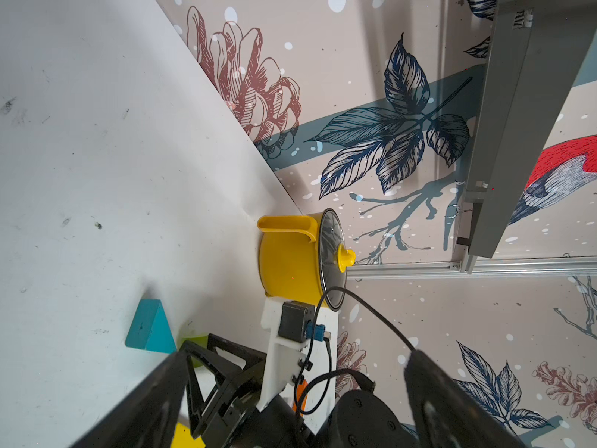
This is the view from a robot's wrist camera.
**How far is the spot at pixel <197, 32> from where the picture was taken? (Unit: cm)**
approx. 35.6 centimetres

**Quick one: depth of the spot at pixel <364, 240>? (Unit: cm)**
approx. 83.5 centimetres

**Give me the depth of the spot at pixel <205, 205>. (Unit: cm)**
approx. 34.8 centimetres

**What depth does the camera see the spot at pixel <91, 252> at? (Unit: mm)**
approx. 218 millimetres

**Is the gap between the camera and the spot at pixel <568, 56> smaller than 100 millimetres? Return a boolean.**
false

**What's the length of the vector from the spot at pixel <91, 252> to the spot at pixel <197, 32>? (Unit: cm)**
approx. 31.6 centimetres

